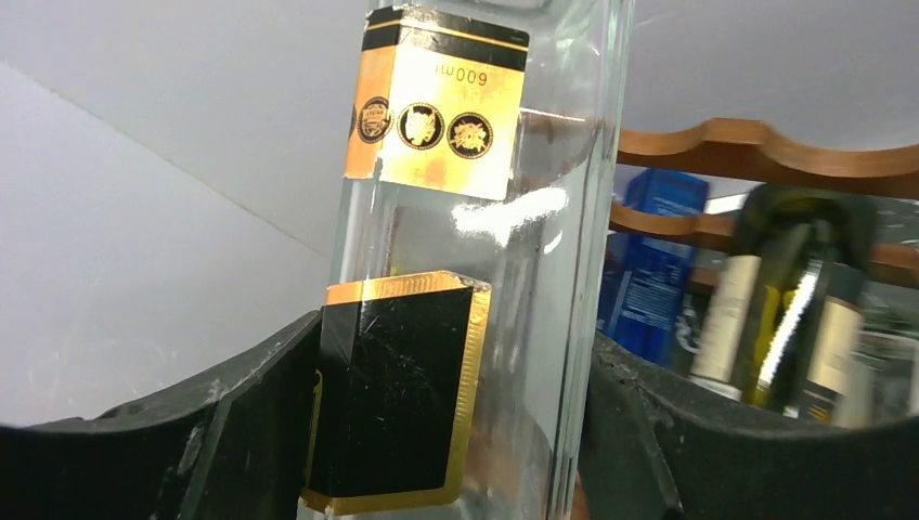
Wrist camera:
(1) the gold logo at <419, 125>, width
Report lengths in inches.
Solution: Close to 0.4 inches.
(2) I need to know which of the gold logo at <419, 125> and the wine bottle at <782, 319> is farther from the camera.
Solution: The wine bottle.
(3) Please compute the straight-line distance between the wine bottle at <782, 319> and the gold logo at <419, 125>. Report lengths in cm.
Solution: The distance is about 25.8 centimetres.
